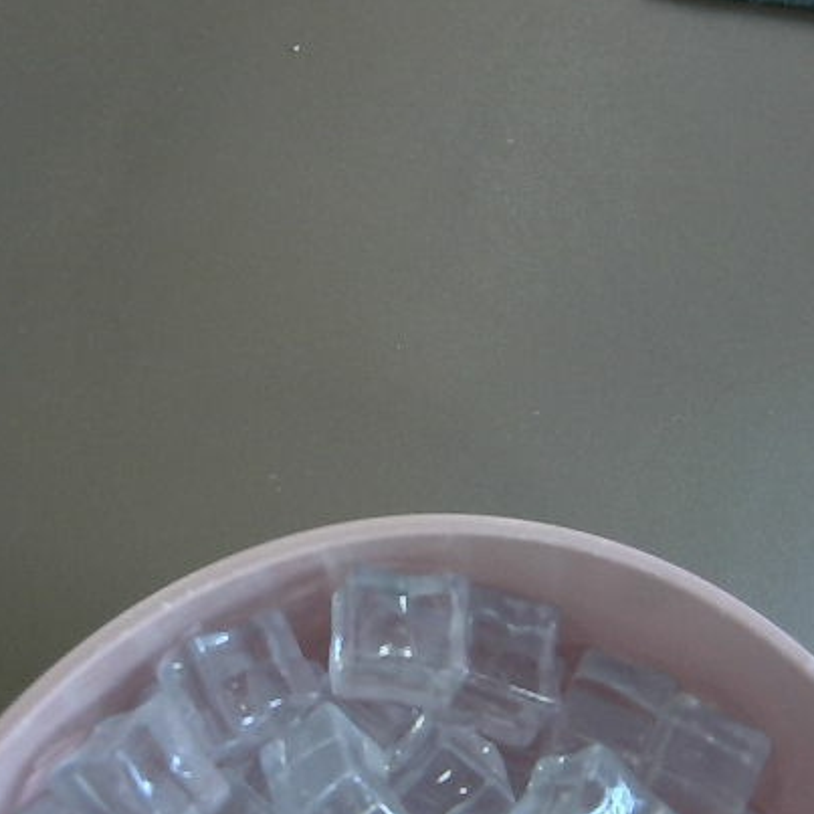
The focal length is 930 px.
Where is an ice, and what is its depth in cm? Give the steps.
Position in the image: (394, 623)
Endpoints: (332, 635), (464, 641)
Size in the image = √((464 − 332)² + (641 − 635)²) = 132 px
Real size ≈ 2.6 cm
Distance from the camera = focal length × real size ÷ size in the image = 930 × 2.6 ÷ 132 = 18.3 cm
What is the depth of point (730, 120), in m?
0.304
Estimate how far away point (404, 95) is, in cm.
28.8
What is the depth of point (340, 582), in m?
0.180
